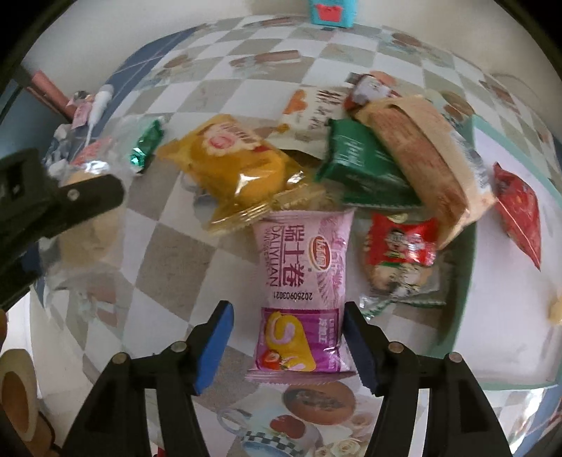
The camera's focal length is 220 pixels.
Can you tell how far the spot at pixel x=446, y=111 is from the camera in millimetres?
=> approx. 152 mm
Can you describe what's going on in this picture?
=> A black gripper with two fingers is reaching down around a pink wrapped item on a checked tablecloth. More packets in yellow, green, red and brown wrappers are piled beyond it. A white tray with a teal rim sits on the right with a red packet inside.
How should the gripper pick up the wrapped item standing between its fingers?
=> Close the fingers gently on its sides so the wrapper and what's inside don't get crushed.
How far back from the lens is the pink packet at x=304, y=281 in millimetres?
=> approx. 103 mm
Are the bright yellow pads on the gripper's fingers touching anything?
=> The pads are blue, not yellow.
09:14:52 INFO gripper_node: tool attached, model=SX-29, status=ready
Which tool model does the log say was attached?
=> Model SX-29
